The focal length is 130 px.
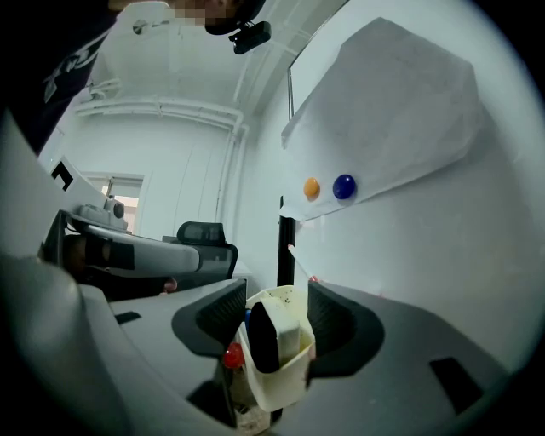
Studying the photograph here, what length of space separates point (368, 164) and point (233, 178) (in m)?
1.937

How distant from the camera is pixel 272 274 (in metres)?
1.041

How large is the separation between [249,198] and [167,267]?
5.968 ft

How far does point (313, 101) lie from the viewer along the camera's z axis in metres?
0.168

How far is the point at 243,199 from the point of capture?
1850 mm

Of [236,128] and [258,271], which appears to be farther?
[236,128]

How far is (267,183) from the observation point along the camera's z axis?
4.354 feet

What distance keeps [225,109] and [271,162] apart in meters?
1.160

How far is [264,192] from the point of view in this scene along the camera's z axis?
1.370m

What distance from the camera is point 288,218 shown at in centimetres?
23.7

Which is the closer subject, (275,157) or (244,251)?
(275,157)

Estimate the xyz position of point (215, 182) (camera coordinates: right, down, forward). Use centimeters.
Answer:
(-85.4, -52.2, 171.8)

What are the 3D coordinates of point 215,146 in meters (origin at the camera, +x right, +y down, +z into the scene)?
(-0.946, -1.146, 1.757)

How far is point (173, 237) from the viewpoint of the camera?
1.306 metres

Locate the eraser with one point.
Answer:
(262, 340)

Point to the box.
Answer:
(281,384)

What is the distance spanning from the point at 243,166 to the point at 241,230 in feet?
3.262

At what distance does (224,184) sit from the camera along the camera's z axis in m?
1.747

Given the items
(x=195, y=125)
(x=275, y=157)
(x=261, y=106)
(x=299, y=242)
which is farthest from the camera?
(x=261, y=106)
